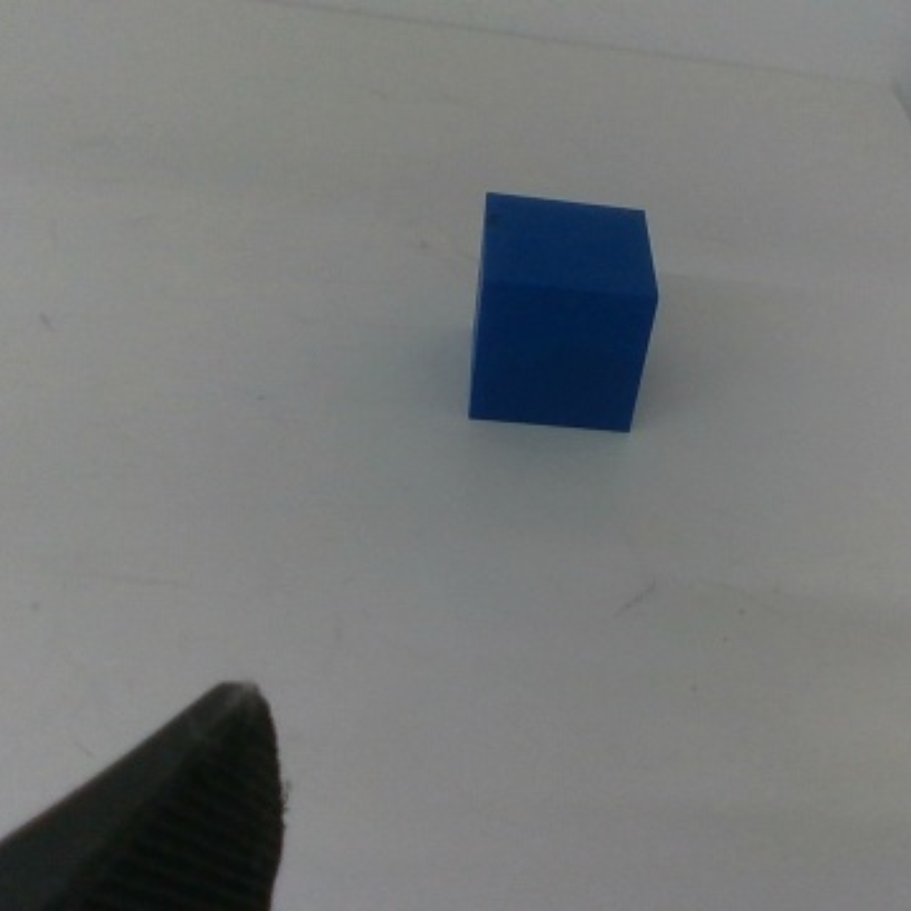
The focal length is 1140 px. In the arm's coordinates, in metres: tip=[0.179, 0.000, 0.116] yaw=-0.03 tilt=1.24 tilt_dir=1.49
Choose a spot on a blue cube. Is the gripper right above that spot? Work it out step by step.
Blue cube: pixel (557, 315)
Going straight down, the gripper lands: below the picture
Error right in the picture ≈ 0.002 m
Error up in the picture ≈ 0.212 m
Picture right, in the arm's axes = (cos(yaw), sin(yaw)) = (cos(-0.03), sin(-0.03)) = (1.000, -0.030)
Picture up, in the arm's axes = (-sin(yaw), cos(yaw)) = (0.030, 1.000)
Move = error right * picture right + error up * picture up = 0.002 * (1.000, -0.030) + 0.212 * (0.030, 1.000) = (0.008, 0.212) m
Goal = tip + move = (0.179, 0.000) + (0.008, 0.212) = (0.187, 0.212) m
Distance to move = sqrt(0.008^2 + 0.212^2) = 0.212 m
Lined up (within 0.02 m)? 0.212 >= 0.02, so no
